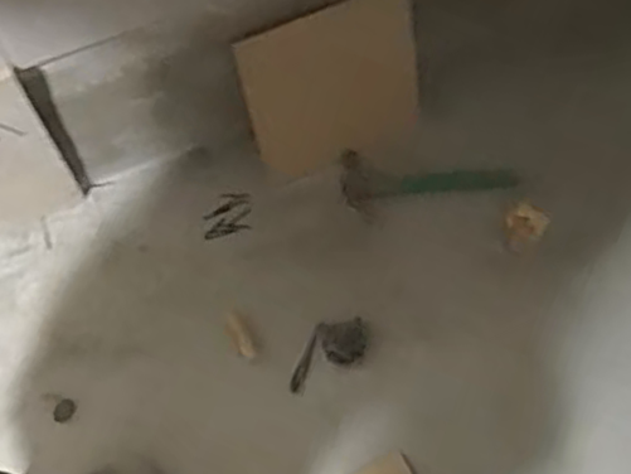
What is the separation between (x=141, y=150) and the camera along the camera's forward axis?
137.5 centimetres

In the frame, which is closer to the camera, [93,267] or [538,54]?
[93,267]

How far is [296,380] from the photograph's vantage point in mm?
1303

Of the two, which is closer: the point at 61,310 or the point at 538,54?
the point at 61,310

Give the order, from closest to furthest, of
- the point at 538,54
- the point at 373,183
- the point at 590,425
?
the point at 590,425
the point at 373,183
the point at 538,54

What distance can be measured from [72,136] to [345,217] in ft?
1.51

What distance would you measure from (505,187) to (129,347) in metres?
0.68

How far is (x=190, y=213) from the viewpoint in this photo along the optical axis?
4.683ft

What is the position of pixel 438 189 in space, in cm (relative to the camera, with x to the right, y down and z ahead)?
(21.0, -8.0, 141.5)

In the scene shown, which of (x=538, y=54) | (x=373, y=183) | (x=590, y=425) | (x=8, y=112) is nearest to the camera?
(x=8, y=112)

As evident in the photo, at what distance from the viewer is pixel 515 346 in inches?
52.40

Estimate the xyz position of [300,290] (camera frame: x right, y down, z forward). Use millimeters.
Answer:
(-25, 89, 1390)

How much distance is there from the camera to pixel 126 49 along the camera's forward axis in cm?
113.6

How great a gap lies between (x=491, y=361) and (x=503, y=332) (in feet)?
0.17

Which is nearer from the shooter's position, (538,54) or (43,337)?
(43,337)

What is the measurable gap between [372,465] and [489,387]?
0.729 ft

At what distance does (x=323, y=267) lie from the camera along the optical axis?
1.40 meters

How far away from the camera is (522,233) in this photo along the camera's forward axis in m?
1.34

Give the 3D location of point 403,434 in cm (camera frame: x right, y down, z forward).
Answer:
(13.7, 30.7, 129.8)

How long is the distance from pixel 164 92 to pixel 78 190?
0.24m

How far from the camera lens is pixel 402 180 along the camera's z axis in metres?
1.42

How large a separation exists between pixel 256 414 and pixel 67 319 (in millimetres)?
346

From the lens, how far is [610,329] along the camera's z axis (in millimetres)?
1335
